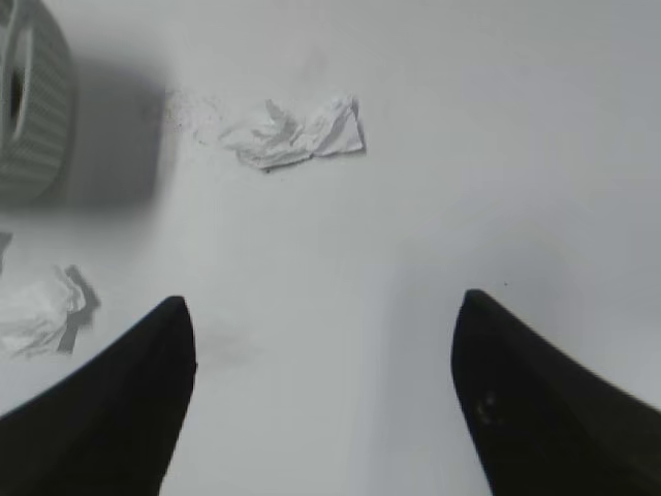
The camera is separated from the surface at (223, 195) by 39.9 centimeters.
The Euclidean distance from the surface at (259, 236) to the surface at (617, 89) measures 30.0 centimeters.
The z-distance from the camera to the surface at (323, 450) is 39.5 centimeters.
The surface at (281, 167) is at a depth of 39.9 centimeters.
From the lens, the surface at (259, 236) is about 39.8 centimeters away.
